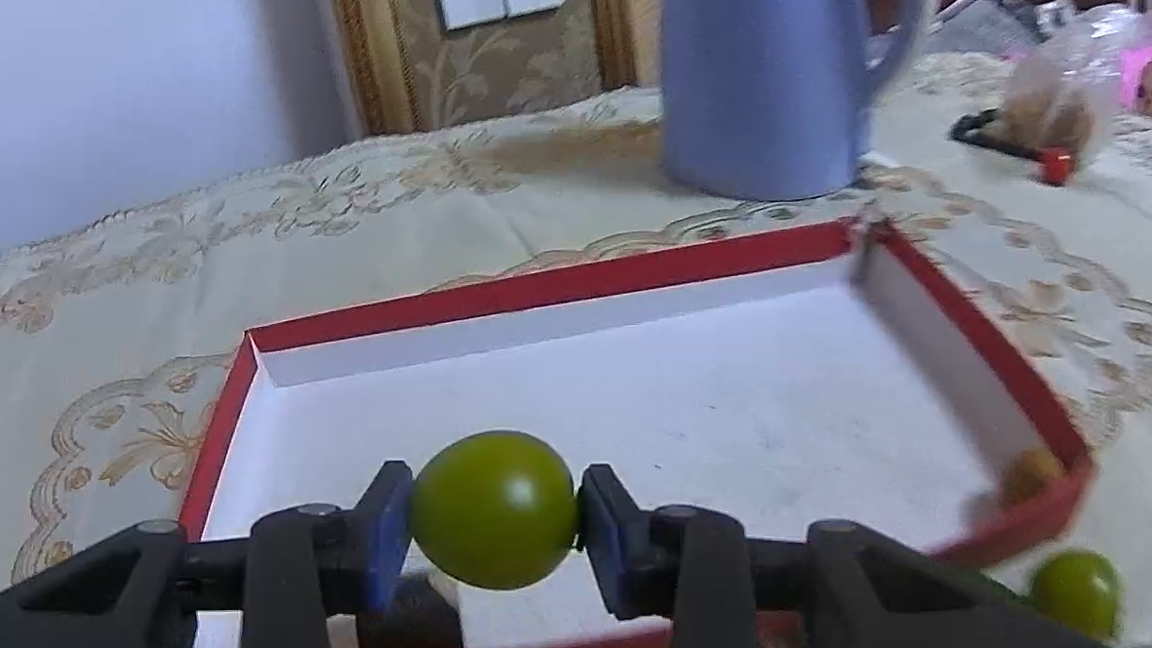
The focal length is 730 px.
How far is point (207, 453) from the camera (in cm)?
26.2
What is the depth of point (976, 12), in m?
1.107
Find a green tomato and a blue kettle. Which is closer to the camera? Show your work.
Green tomato: pixel (492, 509), depth ≈ 12.6 cm
Blue kettle: pixel (774, 82), depth ≈ 41.1 cm
Comparison: 12.6 < 41.1
Closer: green tomato
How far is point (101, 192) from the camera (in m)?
0.839
